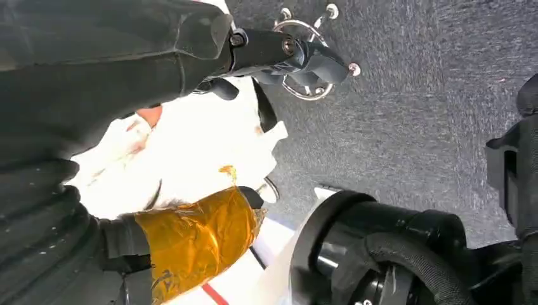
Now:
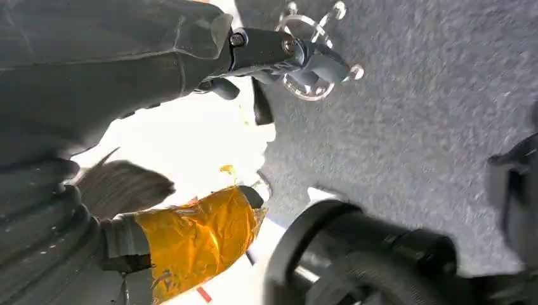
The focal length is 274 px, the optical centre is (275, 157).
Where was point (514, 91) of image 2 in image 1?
[509, 77]
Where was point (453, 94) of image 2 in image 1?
[450, 84]
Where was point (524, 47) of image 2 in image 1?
[515, 34]
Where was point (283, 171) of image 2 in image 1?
[288, 173]
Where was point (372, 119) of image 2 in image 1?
[372, 114]
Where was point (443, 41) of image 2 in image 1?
[435, 34]
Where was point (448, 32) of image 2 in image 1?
[440, 25]
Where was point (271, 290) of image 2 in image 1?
[298, 277]
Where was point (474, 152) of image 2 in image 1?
[476, 139]
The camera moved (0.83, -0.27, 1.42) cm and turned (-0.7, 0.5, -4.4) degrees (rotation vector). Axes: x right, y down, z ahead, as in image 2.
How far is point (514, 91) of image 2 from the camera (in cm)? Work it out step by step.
In image 1: (509, 77)
Lens distortion: small
With the camera's turn undone = (509, 77) rotated by (0.7, -0.5, 4.4) degrees = (511, 92)
Disparity in x = 511 - 514 = -3 px, too small to triangulate
Estimated depth ≈ 47.0 cm
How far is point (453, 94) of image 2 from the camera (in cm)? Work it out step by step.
In image 1: (450, 84)
Lens distortion: small
With the camera's turn undone = (450, 84) rotated by (0.7, -0.5, 4.4) degrees = (452, 94)
Disparity in x = 452 - 453 = -1 px, too small to triangulate
Estimated depth ≈ 53.6 cm
